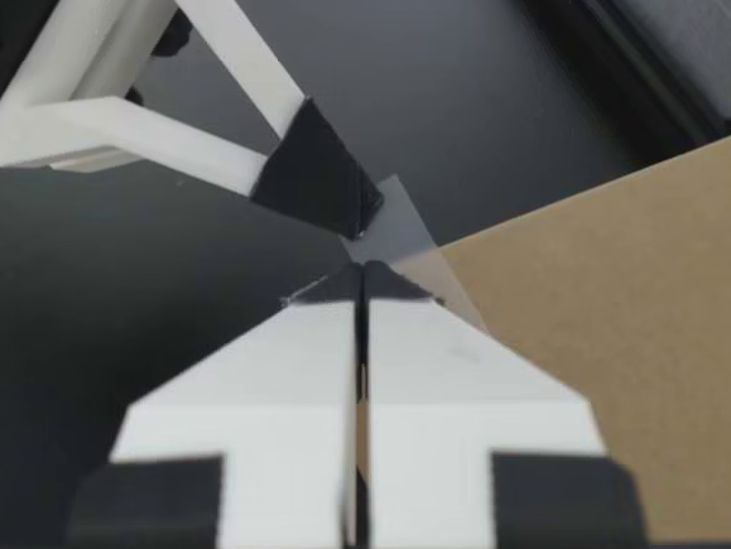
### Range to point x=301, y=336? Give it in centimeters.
That's 9 centimeters.

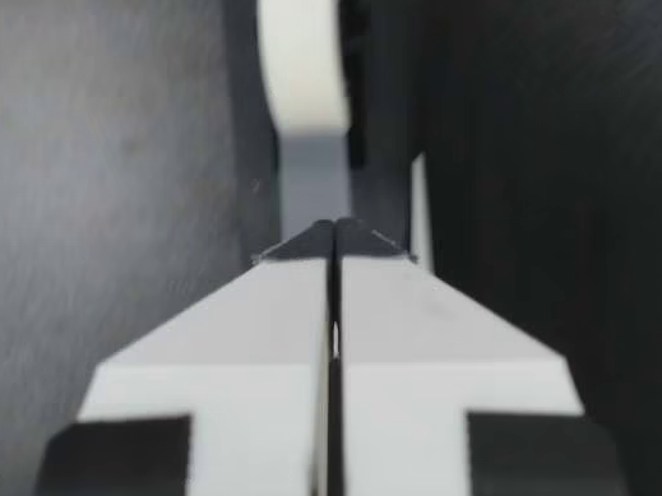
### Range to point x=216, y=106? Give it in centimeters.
That's 28 centimeters.

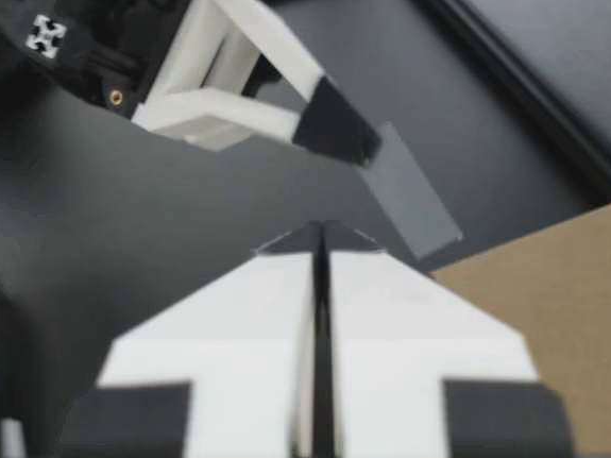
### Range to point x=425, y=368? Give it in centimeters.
That's 6 centimeters.

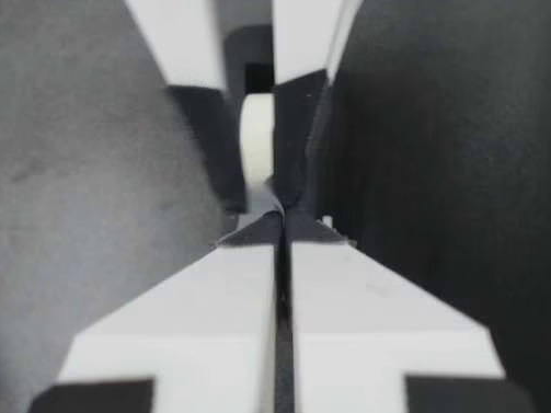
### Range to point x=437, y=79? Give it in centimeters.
That's 42 centimeters.

